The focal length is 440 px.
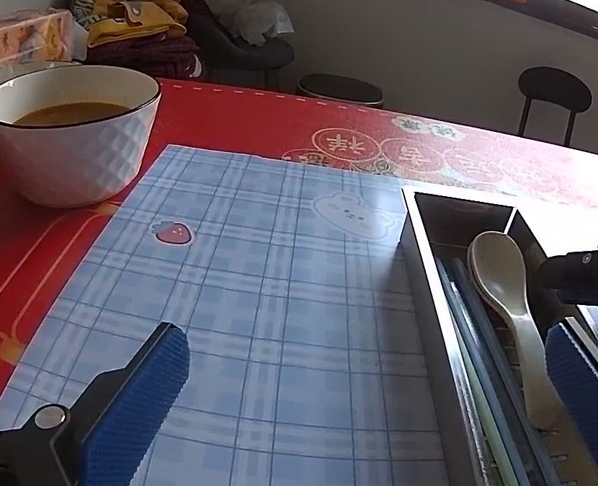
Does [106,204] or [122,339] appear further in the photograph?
[106,204]

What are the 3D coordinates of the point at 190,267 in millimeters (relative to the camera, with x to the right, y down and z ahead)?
(-67, 16, 268)

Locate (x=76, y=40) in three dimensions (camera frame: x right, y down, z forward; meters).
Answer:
(-0.367, -0.304, 0.588)

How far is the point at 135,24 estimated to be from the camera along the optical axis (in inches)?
26.40

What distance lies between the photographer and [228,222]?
1.026 feet

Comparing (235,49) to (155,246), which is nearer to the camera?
(155,246)

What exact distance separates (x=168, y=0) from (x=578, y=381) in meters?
0.95

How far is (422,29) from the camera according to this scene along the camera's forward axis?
1.13 meters

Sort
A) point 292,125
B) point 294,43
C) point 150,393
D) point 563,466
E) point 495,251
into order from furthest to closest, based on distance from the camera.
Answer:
point 294,43, point 292,125, point 495,251, point 563,466, point 150,393

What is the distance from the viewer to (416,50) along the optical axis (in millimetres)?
1159

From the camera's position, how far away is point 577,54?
1.11m

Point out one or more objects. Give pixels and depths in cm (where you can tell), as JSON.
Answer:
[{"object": "cream spoon", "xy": [501, 272], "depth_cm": 26.8}, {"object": "checked mat", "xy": [253, 294], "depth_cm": 25.7}, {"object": "metal tray", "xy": [426, 287]}]

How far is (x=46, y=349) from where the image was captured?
198 mm

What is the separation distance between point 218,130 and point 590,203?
0.42m

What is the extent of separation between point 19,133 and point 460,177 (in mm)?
395

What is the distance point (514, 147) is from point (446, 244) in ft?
0.99

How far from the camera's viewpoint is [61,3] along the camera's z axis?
2.334ft

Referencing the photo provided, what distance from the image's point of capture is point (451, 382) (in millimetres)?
179
